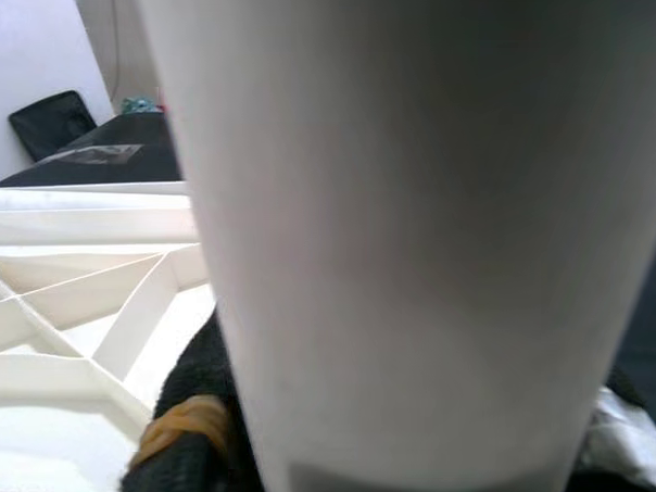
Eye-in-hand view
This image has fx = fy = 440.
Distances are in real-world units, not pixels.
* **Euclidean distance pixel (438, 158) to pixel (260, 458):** 2.1 in
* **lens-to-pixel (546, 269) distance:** 2.0 in
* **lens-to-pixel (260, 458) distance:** 2.7 in
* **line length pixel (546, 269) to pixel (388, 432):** 1.2 in
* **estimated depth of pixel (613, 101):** 1.7 in
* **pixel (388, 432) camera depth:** 2.4 in
